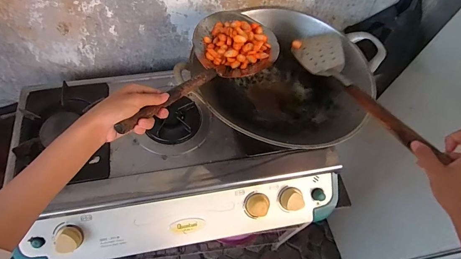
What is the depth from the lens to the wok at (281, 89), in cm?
66.3
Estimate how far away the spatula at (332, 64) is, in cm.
51.5
